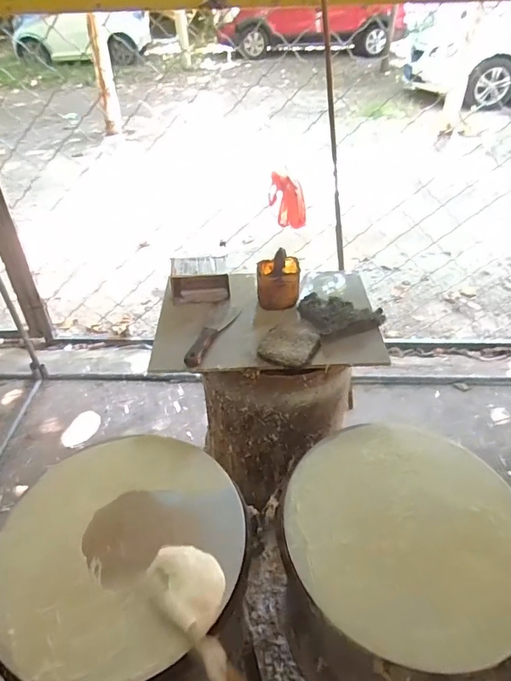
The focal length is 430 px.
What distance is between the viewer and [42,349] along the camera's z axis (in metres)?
2.456

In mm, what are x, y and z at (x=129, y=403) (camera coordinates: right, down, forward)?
(-572, 288, 1965)

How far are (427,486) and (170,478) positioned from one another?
45.0 cm

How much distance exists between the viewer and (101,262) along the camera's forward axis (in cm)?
271.0

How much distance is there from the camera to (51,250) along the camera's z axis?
2.560 m

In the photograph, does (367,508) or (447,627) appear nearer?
(447,627)

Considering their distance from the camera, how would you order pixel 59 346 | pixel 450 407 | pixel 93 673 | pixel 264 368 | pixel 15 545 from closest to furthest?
1. pixel 93 673
2. pixel 15 545
3. pixel 264 368
4. pixel 450 407
5. pixel 59 346

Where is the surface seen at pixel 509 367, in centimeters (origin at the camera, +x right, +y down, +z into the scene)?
(131.4, 13.8, 224.6)

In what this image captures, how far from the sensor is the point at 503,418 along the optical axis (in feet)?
6.304

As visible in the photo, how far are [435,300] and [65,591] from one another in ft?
8.463

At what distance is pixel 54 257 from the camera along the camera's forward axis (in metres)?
2.611

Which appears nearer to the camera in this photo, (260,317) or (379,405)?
(260,317)

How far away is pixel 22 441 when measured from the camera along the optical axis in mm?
1888

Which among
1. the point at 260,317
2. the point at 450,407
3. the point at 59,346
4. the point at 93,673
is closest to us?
the point at 93,673

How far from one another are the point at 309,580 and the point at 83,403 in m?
1.608

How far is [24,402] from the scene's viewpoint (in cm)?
201.4

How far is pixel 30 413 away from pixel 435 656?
6.355 feet

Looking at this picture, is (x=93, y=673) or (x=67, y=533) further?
(x=67, y=533)

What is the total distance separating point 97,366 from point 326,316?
1.529 metres

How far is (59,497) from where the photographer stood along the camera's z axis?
70.6 centimetres

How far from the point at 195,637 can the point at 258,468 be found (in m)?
0.494

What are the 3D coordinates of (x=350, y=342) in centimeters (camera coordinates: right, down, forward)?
(19.7, 0.5, 90.3)

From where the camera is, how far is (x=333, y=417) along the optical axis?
1032mm
